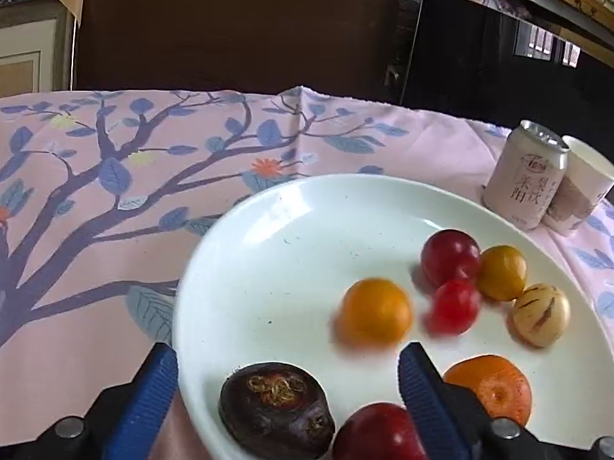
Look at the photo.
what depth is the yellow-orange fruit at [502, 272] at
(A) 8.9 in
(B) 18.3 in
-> A
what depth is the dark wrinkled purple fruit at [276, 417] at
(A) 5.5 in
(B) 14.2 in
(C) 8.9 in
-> A
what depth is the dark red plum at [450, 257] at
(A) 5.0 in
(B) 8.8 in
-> B
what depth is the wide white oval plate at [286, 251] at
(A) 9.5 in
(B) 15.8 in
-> A
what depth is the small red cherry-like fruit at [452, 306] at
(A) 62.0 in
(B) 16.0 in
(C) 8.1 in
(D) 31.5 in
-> C
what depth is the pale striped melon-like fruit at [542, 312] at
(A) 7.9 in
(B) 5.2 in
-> A
